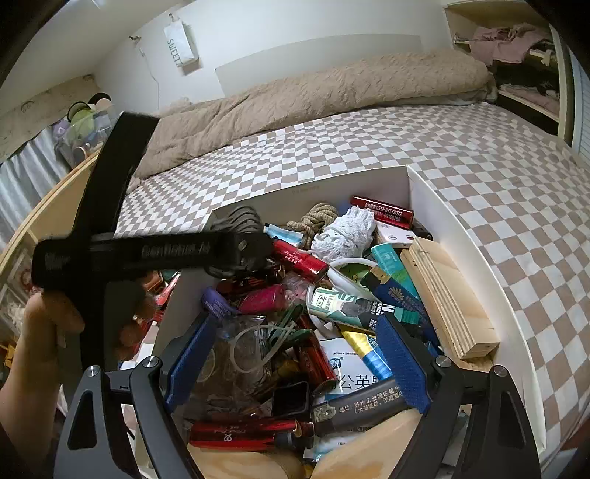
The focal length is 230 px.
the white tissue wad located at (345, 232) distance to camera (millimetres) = 222
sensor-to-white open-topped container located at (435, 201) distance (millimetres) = 189
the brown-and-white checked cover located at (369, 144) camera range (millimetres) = 553
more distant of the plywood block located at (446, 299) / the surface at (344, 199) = surface at (344, 199)
